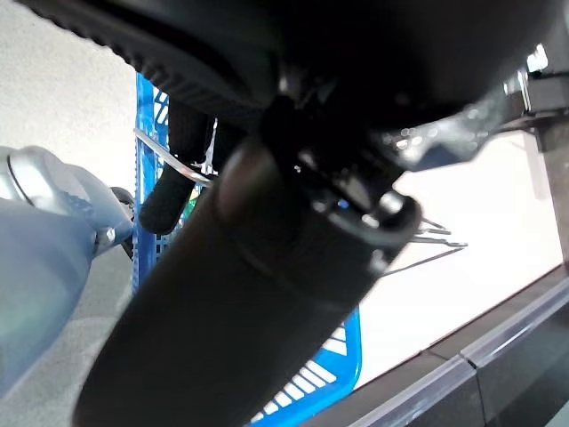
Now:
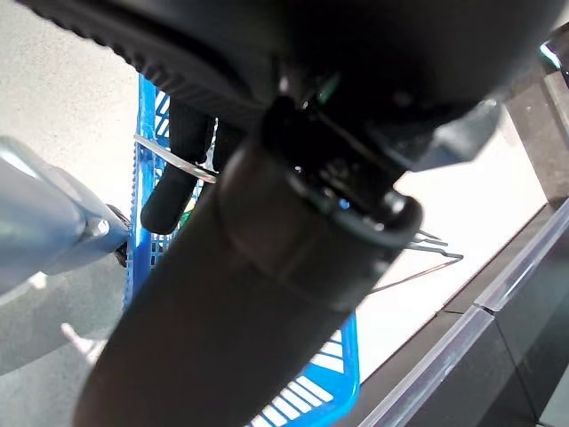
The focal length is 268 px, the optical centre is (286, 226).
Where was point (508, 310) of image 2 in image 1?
[491, 367]
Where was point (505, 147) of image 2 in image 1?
[534, 197]
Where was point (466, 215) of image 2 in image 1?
[476, 260]
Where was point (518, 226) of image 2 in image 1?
[527, 281]
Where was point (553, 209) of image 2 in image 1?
[566, 273]
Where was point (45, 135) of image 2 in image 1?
[76, 105]
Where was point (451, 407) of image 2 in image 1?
out of view
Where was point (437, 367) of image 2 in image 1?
[405, 410]
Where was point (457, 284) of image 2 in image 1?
[449, 327]
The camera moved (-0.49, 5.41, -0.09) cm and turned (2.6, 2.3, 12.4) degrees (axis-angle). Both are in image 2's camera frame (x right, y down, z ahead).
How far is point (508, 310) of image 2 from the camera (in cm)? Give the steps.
Match in image 1: (491, 367)
Lens distortion: small
Without the rotation = (491, 367) rotated by (-2.6, -2.3, -12.4) degrees = (505, 332)
Parallax in y = 332 - 310 = 22 px
Pixels from centre = 332 - 226 = 106 px
Depth = (focal length * move down - pixels from centre * move ahead) / parallax = (268 * 5.41 - 106 * (-0.09)) / 22 = (1449.88 - (-9.54)) / 22 = 1459.42 / 22 = 66.3 cm
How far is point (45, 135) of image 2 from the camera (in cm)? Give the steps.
Match in image 1: (76, 105)
Lens distortion: small
Without the rotation = (76, 105) rotated by (-2.6, -2.3, -12.4) degrees = (41, 165)
Parallax in y = 165 - 135 = 30 px
Pixels from centre = 165 - 226 = -61 px
Depth = (focal length * move down - pixels from centre * move ahead) / parallax = (268 * 5.41 - (-61) * (-0.09)) / 30 = (1449.88 - 5.49) / 30 = 1444.39 / 30 = 48.1 cm
